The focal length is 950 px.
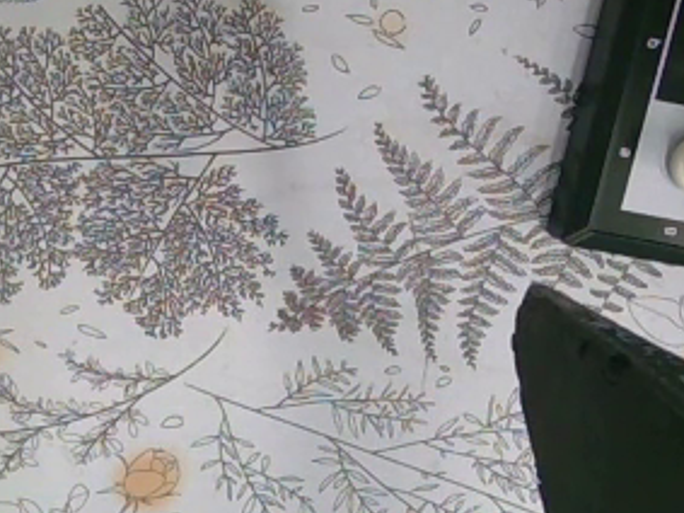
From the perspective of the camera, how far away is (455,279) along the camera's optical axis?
0.984ft

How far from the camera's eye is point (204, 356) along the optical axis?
0.296m

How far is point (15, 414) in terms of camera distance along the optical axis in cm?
29.3

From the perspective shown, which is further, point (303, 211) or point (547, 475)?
point (303, 211)

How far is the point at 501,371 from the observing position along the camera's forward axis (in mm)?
310

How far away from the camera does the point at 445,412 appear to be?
0.311 m

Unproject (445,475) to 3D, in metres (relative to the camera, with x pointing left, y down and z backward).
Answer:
(-0.033, 0.071, -0.317)

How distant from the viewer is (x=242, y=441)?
305mm

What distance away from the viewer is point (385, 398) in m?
0.307

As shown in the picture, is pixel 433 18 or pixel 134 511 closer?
pixel 433 18

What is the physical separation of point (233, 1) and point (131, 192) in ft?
0.211

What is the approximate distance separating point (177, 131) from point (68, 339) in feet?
0.241

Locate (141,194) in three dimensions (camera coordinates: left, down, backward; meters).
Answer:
(0.061, -0.019, -0.280)

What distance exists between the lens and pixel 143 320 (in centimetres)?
29.0

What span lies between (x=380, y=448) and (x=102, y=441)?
8.9cm

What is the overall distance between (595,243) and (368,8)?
0.314ft

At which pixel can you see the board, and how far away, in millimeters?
(622, 76), 273 millimeters

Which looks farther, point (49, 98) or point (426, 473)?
point (426, 473)
